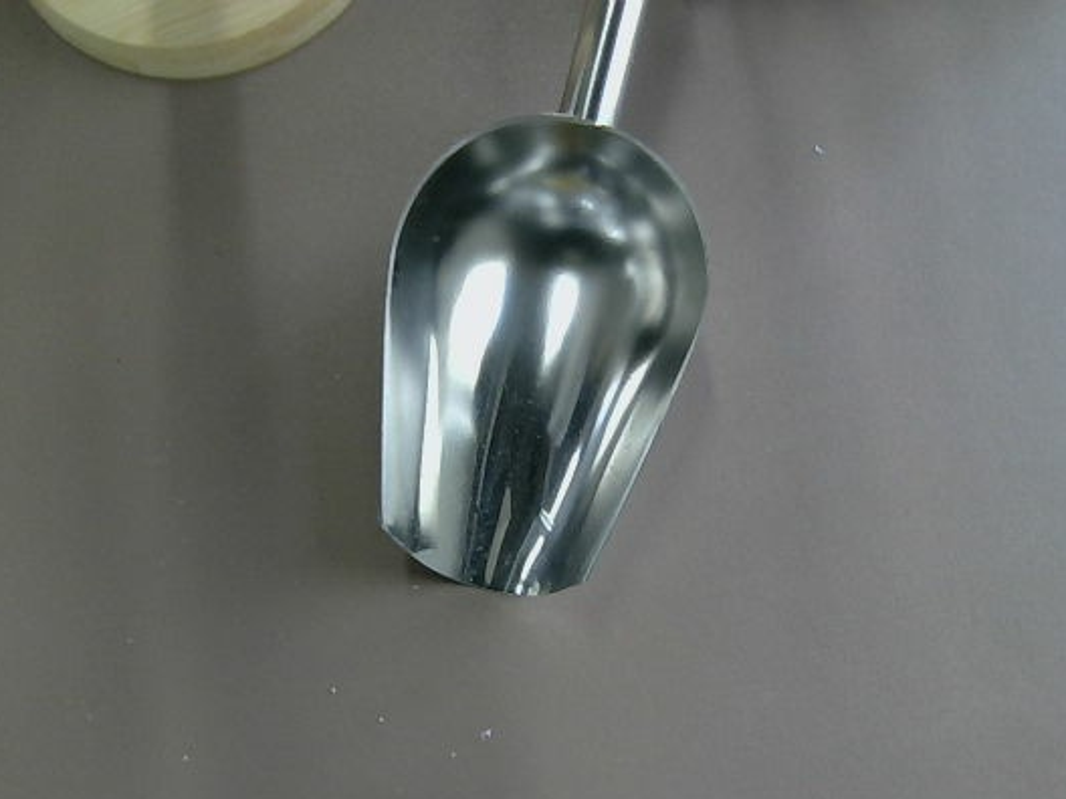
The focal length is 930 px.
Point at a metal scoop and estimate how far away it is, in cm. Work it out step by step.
Position in the image: (529, 404)
Edge pixels: (389, 280), (702, 308)
Size in pixels = sqrt((702 - 389)^2 + (308 - 280)^2) = 314 px
True size ≈ 9.6 cm
Distance from the camera = focal length * true size / size in pixels = 930 * 9.6 / 314 = 28.4 cm
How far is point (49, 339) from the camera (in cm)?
32.9
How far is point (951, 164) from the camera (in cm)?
31.9
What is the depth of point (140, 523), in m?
0.321
